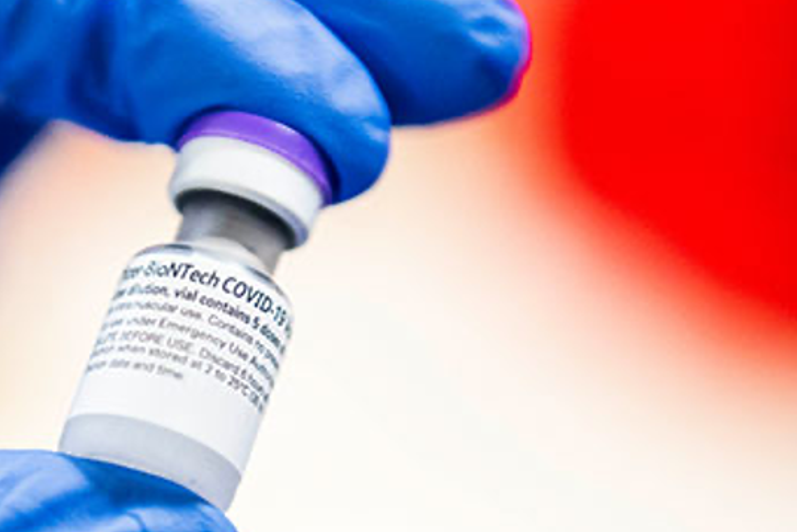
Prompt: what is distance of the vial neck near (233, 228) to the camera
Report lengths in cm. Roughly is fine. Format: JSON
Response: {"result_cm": 17}

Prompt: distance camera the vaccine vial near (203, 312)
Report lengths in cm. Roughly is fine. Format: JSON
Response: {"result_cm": 17}

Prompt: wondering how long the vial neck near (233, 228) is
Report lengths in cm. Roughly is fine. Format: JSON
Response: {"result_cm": 1}

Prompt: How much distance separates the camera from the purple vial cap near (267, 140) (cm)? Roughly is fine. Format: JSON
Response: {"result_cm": 18}

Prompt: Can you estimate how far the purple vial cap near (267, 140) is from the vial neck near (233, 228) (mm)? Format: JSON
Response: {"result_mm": 9}

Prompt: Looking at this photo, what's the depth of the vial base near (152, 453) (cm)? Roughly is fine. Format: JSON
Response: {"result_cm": 17}

